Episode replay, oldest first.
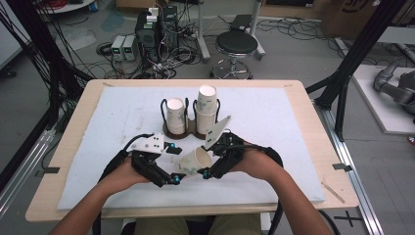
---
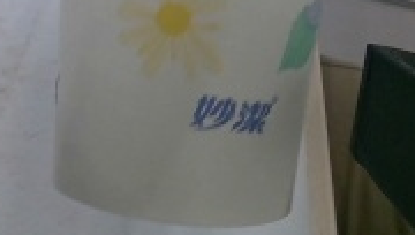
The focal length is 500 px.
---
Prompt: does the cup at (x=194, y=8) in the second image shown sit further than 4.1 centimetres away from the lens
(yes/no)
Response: yes

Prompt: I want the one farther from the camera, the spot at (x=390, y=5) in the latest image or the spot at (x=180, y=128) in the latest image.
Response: the spot at (x=390, y=5) in the latest image

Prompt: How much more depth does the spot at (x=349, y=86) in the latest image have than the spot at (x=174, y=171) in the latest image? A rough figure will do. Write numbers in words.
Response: twenty-eight centimetres

